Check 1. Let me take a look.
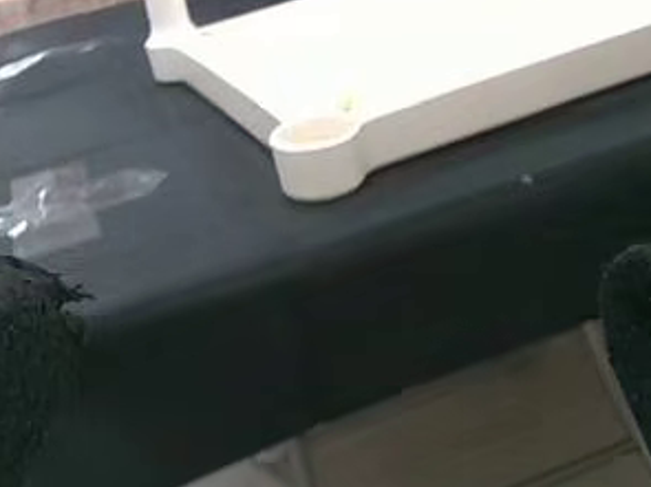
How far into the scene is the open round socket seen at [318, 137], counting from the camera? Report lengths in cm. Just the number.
56.2

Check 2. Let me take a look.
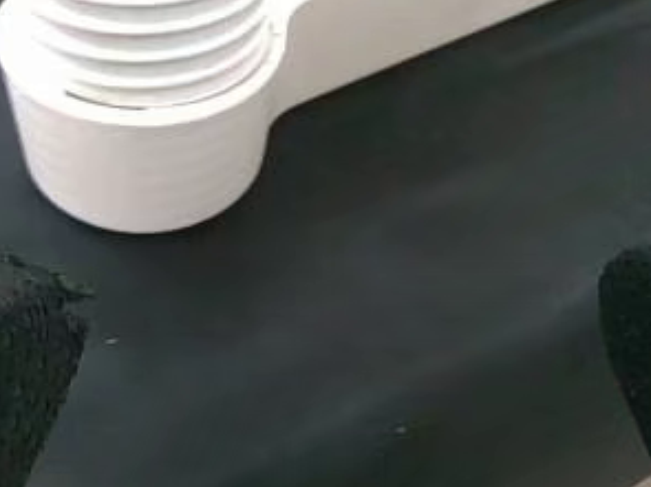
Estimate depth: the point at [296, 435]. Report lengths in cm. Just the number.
18.1

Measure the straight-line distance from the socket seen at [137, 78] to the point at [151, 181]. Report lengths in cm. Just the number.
2.7

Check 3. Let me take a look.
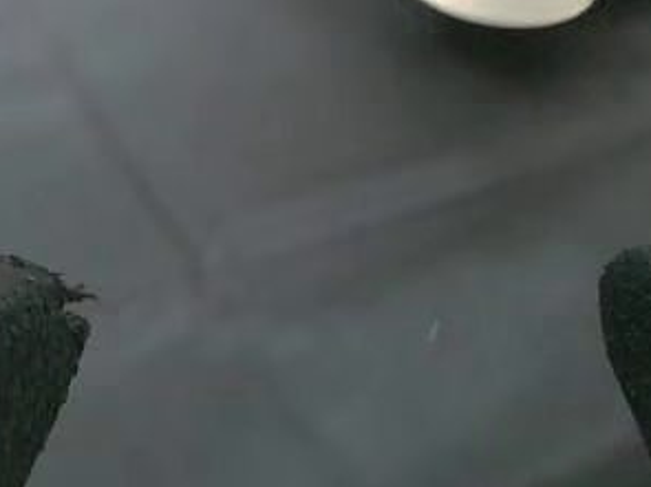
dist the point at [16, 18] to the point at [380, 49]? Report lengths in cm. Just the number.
10.3

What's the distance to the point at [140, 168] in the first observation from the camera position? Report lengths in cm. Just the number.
65.8

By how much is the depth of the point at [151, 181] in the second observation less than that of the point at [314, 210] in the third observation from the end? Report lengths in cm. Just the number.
36.0

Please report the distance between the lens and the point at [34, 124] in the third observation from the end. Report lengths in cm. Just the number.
78.5

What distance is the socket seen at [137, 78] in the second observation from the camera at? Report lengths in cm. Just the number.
16.6

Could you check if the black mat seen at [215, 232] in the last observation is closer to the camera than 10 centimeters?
No

